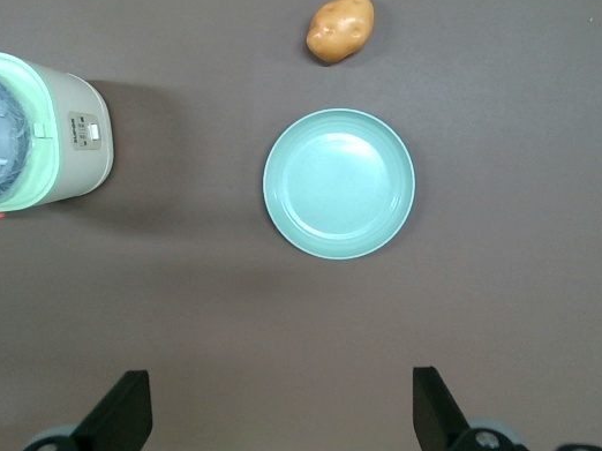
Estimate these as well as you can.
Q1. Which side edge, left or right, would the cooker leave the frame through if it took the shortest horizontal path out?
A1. Left

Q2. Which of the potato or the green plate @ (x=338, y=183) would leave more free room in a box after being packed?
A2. The potato

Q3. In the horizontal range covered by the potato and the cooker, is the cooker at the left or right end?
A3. Left

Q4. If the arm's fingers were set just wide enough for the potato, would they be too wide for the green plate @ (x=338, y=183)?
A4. No

